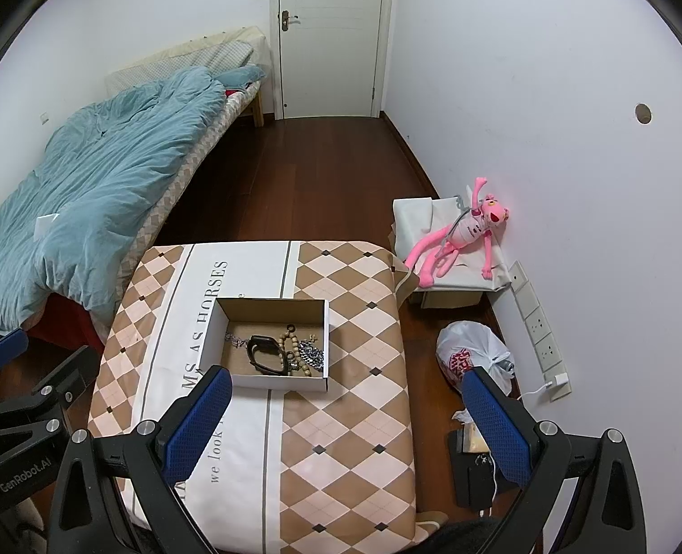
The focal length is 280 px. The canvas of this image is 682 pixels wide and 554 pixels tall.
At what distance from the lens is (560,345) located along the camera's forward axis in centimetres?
55.2

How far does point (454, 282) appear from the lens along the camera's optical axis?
0.828 meters

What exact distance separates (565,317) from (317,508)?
2.305ft

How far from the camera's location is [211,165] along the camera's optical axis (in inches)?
64.89

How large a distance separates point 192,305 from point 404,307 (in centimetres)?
73.5

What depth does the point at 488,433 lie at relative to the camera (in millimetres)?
77

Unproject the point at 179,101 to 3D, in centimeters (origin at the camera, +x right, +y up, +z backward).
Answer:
(-81.3, 89.1, -100.7)

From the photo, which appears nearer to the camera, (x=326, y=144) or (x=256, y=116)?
(x=326, y=144)

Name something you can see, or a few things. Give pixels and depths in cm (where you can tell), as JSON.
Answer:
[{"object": "wooden bead bracelet", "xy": [291, 343]}, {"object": "table", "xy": [348, 433], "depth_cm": 34.6}, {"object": "pink plush toy", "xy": [461, 231], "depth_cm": 87.1}, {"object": "silver chain bracelet", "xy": [313, 354]}, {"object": "white plastic bag", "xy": [472, 356], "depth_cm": 69.3}, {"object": "open cardboard box", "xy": [214, 330], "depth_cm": 38.6}]

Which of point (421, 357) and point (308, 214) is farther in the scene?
point (308, 214)

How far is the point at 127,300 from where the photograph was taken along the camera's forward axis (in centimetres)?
46.3

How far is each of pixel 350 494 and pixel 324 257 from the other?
1.386 ft

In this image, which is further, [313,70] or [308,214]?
[313,70]

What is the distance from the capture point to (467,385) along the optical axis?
0.325 feet

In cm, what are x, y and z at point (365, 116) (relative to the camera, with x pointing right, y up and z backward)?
(21.6, 147.7, -223.2)

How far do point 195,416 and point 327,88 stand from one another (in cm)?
252.8

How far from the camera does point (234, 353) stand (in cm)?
41.4

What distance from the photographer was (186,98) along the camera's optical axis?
102.5 centimetres
